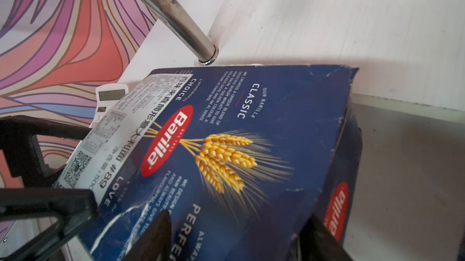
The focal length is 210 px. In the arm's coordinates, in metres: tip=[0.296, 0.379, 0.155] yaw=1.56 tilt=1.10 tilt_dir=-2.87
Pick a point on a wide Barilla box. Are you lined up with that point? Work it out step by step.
Wide Barilla box: at (231, 146)
Going straight down, the gripper lands at: (234, 220)
Offset right in the image: about -0.005 m
Offset up in the image: about 0.037 m
Image right, in the arm's axes = (cos(yaw), sin(yaw)) = (cos(1.56), sin(1.56)) = (0.011, 1.000)
Image up, in the arm's axes = (-sin(yaw), cos(yaw)) = (-1.000, 0.011)
Move = offset right * image right + offset up * image up = -0.005 * (0.011, 1.000) + 0.037 * (-1.000, 0.011) = (-0.037, -0.005) m
New position = tip + move = (0.296, 0.379) + (-0.037, -0.005) = (0.259, 0.374) m
Distance to move = sqrt((-0.037)^2 + (-0.005)^2) = 0.037 m
Lined up (within 0.02 m)? 0.037 >= 0.02, so no
